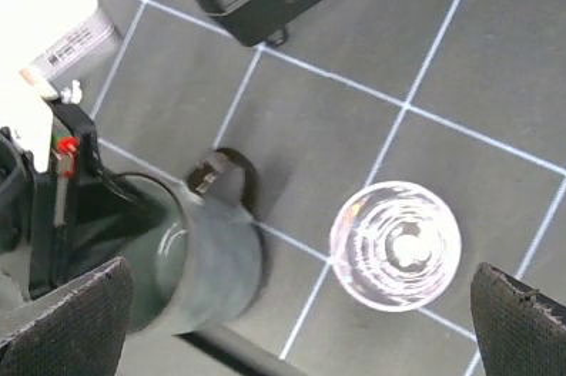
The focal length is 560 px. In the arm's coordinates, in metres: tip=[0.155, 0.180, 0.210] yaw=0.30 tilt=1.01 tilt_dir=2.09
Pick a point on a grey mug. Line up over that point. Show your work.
Grey mug: at (207, 269)
Going straight down, the gripper lands at: (410, 267)
Offset right in the picture ≈ -0.096 m
Offset up in the picture ≈ -0.002 m
Picture right, in the arm's axes = (cos(yaw), sin(yaw)) = (cos(0.30), sin(0.30)) = (0.955, 0.296)
Picture up, in the arm's axes = (-sin(yaw), cos(yaw)) = (-0.296, 0.955)
Move = offset right × picture right + offset up × picture up = -0.096 × (0.955, 0.296) + (-0.002) × (-0.296, 0.955) = (-0.091, -0.030) m
Goal = tip + move = (0.155, 0.180) + (-0.091, -0.030) = (0.064, 0.150) m
Length of the move = √((-0.091)² + (-0.030)²) = 0.096 m
Lined up already (within 0.02 m)? 0.096 ≥ 0.02, so no
